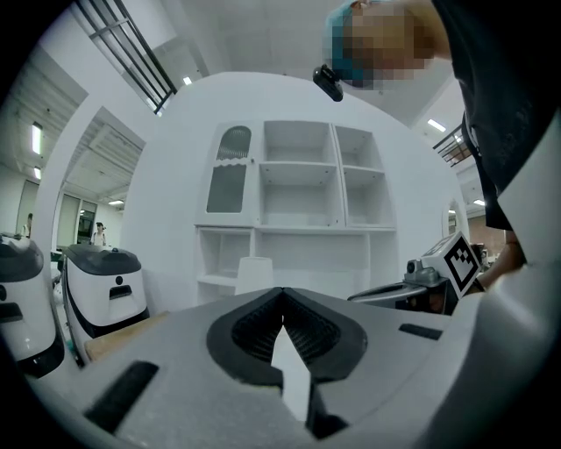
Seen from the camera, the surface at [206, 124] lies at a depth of 40.5 inches.
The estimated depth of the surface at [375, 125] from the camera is 37.4 inches.
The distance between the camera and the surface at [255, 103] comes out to 41.3 inches.
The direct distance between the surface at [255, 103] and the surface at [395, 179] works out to 58.2 inches.
